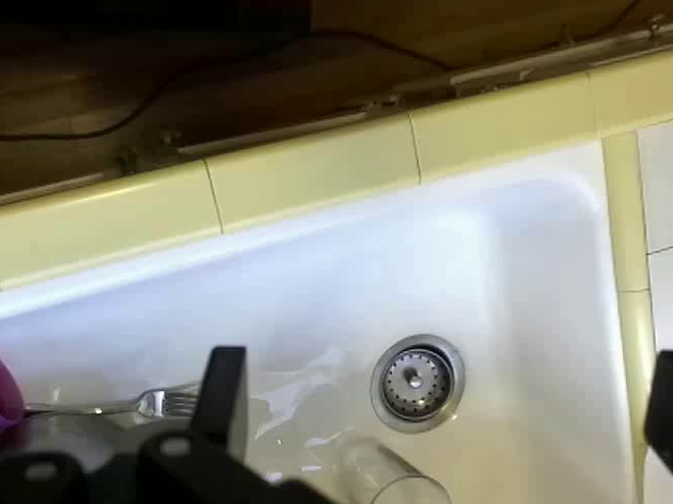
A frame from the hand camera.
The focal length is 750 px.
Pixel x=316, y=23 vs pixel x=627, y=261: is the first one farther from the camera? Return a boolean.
True
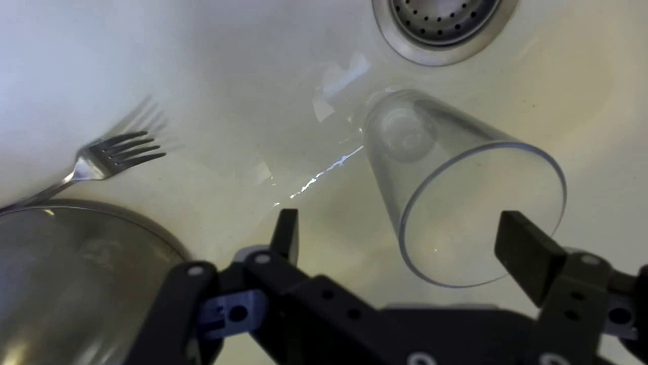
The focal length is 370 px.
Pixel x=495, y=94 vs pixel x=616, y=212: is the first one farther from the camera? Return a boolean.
False
